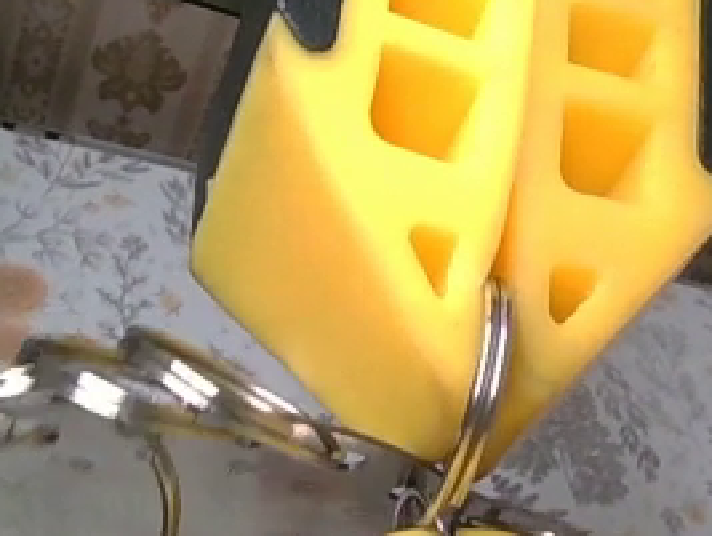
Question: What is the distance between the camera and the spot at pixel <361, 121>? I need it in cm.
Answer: 9.2 centimetres.

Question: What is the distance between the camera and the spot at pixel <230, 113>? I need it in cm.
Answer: 10.2 centimetres.

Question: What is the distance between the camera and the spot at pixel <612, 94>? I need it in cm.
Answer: 10.1 centimetres.

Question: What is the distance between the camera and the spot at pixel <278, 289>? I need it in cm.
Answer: 10.1 centimetres.

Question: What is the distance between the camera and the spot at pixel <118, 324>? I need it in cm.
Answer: 62.4 centimetres.

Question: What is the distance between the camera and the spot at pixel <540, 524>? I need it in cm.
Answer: 63.1 centimetres.

